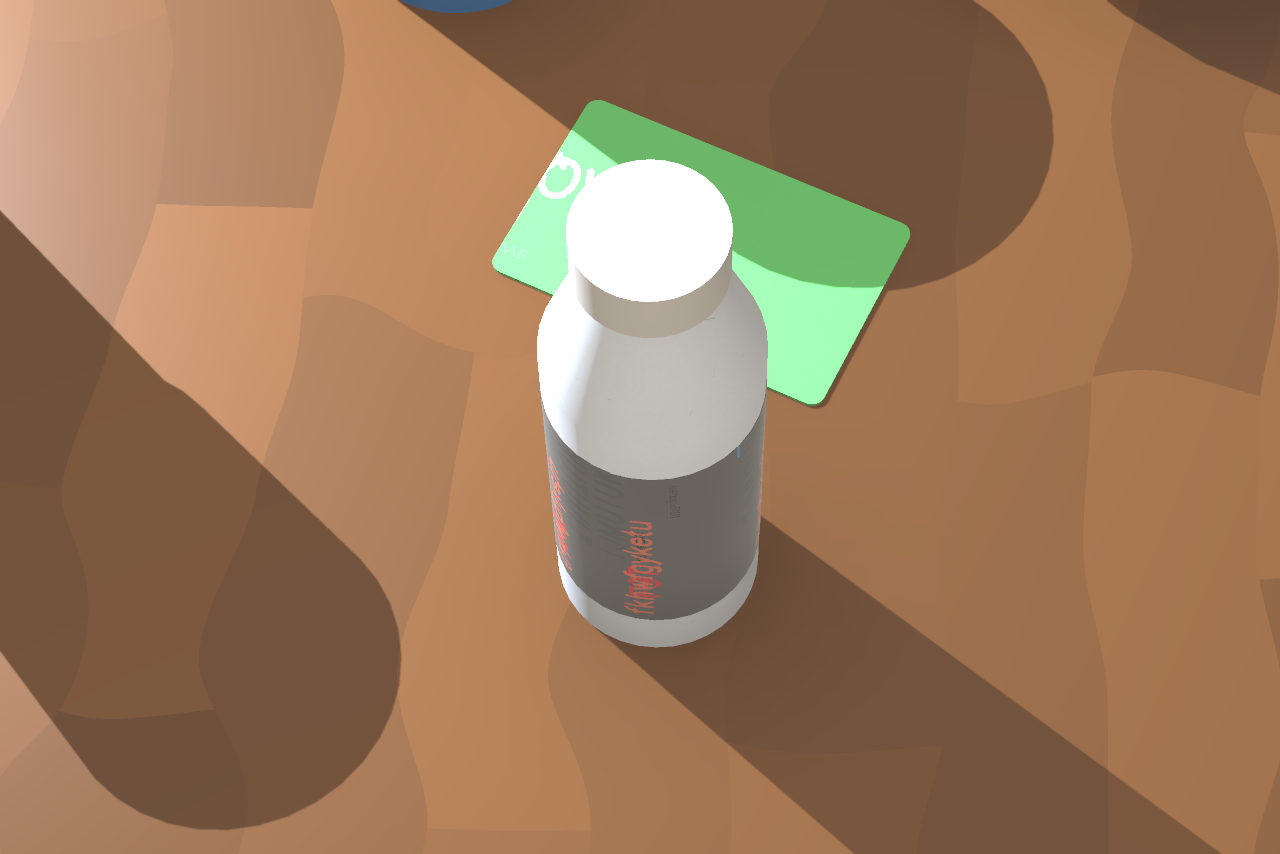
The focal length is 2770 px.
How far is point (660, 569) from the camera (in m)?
0.57
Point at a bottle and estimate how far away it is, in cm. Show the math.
Location: (654, 408)
Opposite edges: (541, 403), (765, 403)
Span in pixels = 765 - 541 = 224 px
Actual span: about 4.3 cm
Depth = focal length * actual span / span in pixels = 2770 * 4.3 / 224 = 53.2 cm
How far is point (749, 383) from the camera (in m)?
0.53
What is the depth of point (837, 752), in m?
0.60
